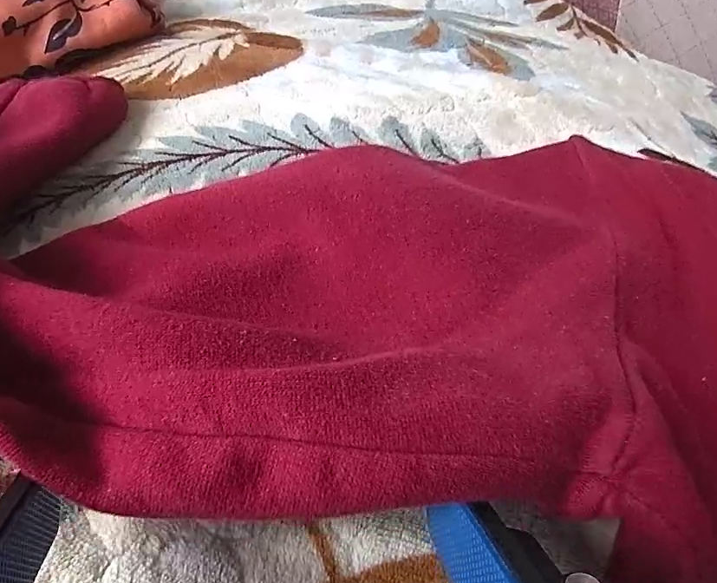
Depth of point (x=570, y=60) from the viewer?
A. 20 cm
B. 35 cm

B. 35 cm

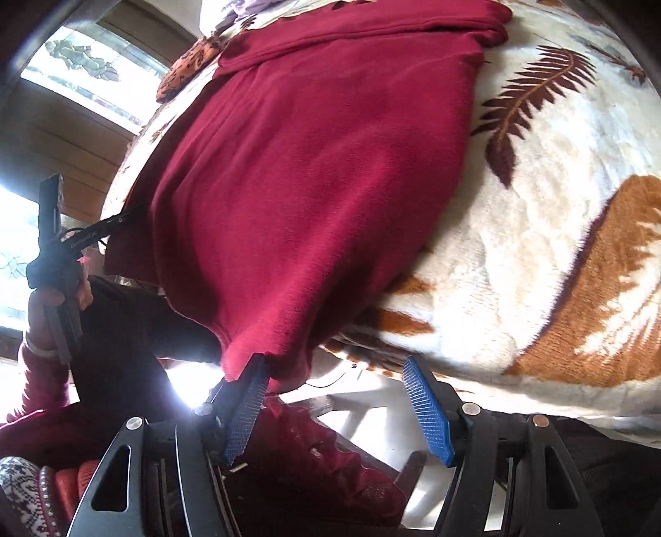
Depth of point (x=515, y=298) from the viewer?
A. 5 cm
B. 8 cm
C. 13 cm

B. 8 cm

